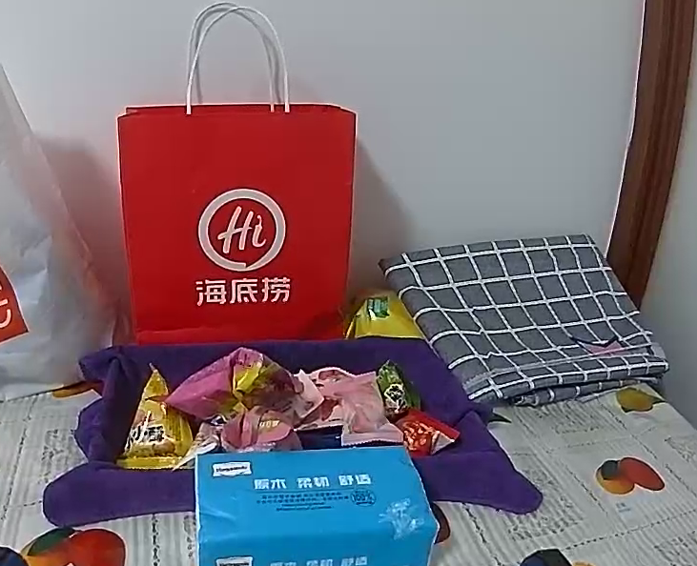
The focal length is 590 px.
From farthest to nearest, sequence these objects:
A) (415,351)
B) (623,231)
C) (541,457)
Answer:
1. (623,231)
2. (415,351)
3. (541,457)

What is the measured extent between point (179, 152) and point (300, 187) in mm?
121

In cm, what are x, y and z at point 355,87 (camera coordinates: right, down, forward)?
(1.2, -22.8, 65.5)

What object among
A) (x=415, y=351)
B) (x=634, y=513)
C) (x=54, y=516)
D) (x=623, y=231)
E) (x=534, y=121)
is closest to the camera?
(x=54, y=516)

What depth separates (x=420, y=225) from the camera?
747 mm

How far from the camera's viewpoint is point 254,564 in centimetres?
33.0

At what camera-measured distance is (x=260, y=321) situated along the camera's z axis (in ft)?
1.999

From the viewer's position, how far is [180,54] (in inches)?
22.79

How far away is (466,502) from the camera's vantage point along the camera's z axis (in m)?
0.448

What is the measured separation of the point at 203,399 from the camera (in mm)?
438

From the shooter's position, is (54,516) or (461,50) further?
(461,50)

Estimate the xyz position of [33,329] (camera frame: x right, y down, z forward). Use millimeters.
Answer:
(-296, 36, 498)

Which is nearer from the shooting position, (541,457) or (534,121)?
(541,457)

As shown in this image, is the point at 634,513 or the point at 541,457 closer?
the point at 634,513

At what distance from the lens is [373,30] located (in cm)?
63.2

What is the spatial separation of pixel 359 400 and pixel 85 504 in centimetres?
24.2

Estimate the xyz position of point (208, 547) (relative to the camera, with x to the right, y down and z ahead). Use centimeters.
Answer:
(-8.3, 15.8, 31.9)

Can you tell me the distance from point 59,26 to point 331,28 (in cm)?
29.2

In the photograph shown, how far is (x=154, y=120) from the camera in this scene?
50.5cm

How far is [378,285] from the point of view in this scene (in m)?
0.755

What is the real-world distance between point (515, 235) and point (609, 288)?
15.5 centimetres

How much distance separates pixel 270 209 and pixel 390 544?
33.9 cm

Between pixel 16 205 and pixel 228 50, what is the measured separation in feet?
0.921
